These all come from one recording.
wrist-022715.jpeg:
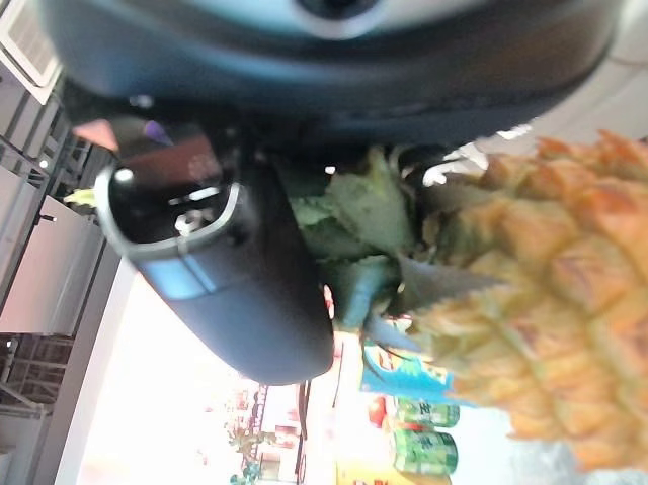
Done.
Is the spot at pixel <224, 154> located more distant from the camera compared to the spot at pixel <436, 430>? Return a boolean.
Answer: false
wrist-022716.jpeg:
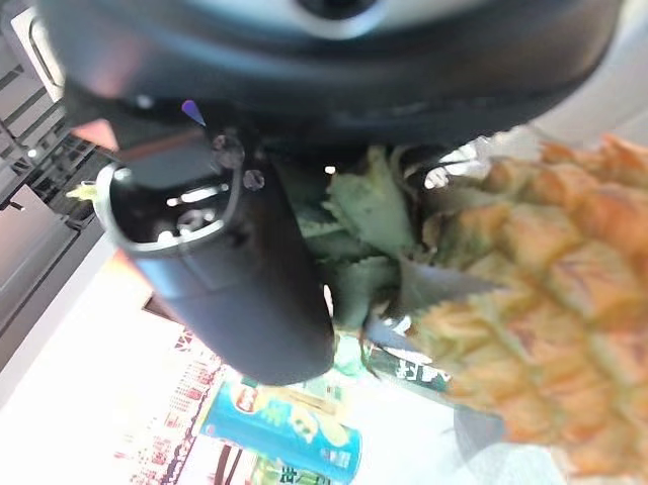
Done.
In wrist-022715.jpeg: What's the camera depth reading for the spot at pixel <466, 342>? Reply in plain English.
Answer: Roughly 72 mm from the viewpoint.
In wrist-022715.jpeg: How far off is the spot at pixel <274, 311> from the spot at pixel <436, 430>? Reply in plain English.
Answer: I'd say 520 mm.
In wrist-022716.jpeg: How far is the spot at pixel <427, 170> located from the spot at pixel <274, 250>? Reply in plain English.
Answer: Looks like 39 mm.
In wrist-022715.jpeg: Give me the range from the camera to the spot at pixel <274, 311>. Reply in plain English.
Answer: It's about 72 mm away.
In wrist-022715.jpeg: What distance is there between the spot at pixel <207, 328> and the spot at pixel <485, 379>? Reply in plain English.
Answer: roughly 67 mm
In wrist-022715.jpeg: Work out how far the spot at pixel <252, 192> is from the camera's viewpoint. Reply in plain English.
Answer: The spot at pixel <252, 192> sits about 54 mm away.
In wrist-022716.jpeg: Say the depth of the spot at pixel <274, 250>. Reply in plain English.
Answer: That's 61 mm.
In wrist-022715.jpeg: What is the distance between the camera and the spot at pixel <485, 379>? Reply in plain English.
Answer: 73 mm.
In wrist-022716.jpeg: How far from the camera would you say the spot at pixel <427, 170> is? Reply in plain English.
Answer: It's roughly 68 mm from the lens.
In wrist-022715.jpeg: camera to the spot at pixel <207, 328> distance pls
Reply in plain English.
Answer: 70 mm from the camera.
